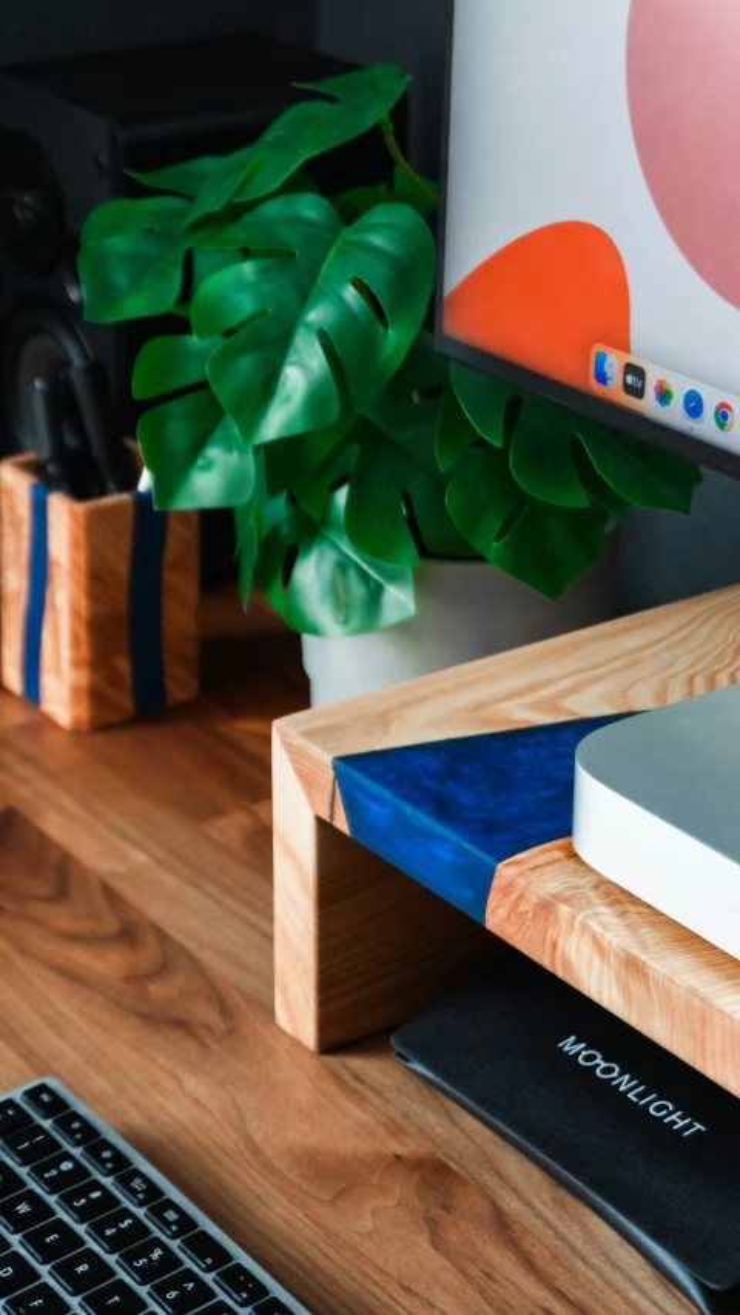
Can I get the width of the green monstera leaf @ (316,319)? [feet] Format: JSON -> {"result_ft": 0.4}
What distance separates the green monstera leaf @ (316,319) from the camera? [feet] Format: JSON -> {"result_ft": 4.0}
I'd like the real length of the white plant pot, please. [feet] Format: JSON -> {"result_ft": 0.5}
